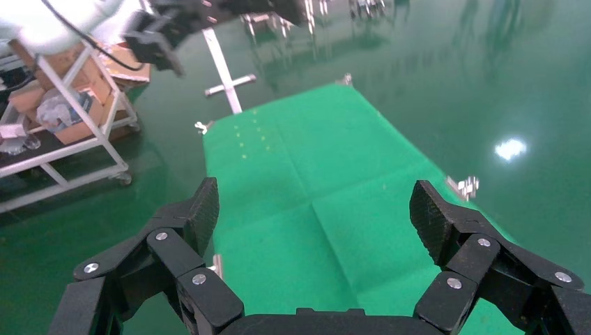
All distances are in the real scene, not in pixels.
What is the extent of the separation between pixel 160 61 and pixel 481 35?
2485mm

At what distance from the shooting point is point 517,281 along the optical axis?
0.091m

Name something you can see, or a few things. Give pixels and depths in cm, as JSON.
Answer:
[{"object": "wheeled shelf cart", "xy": [93, 126], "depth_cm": 143.7}]

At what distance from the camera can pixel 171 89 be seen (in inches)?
93.89

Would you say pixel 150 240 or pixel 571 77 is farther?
pixel 571 77

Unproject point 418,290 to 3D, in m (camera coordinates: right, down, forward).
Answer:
(0.219, 0.216, 0.546)

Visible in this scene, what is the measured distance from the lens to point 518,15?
2175mm

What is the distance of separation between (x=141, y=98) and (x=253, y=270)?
7.341 ft

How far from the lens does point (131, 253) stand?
0.309 feet

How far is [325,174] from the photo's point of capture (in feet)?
2.630

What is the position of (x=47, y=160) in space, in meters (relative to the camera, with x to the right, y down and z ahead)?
(-1.198, -0.048, 1.443)

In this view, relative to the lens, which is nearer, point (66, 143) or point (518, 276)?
point (518, 276)

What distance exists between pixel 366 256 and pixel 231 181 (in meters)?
0.448

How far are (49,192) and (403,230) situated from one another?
186.4cm

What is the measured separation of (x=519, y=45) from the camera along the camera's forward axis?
1.921m

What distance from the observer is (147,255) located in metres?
0.099

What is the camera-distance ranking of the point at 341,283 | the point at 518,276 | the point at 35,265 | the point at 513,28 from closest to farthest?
the point at 518,276, the point at 341,283, the point at 35,265, the point at 513,28

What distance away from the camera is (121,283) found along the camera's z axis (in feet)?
0.293
